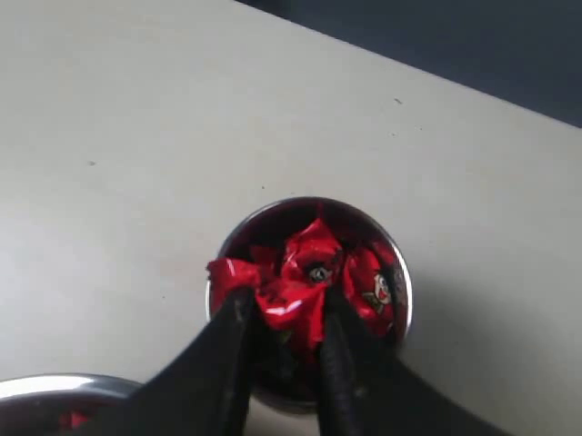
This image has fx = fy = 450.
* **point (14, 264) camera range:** 23.1 cm
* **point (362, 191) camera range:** 23.3 cm
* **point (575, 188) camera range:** 22.6 cm
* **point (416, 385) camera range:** 7.4 cm
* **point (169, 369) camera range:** 7.7 cm
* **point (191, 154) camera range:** 24.9 cm
